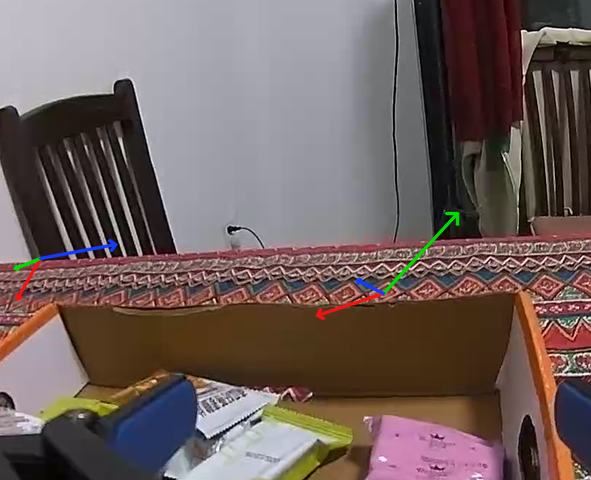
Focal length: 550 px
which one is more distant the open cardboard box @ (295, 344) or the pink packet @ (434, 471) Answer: The open cardboard box
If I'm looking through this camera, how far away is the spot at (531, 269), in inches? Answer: 18.6in
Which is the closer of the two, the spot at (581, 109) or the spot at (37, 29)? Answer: The spot at (37, 29)
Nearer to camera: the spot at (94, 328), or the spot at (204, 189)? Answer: The spot at (94, 328)
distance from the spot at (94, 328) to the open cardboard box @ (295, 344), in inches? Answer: 6.1in
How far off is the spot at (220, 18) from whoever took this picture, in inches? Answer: 64.5in
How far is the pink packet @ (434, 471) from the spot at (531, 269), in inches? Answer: 12.2in
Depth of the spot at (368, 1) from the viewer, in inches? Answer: 66.4in
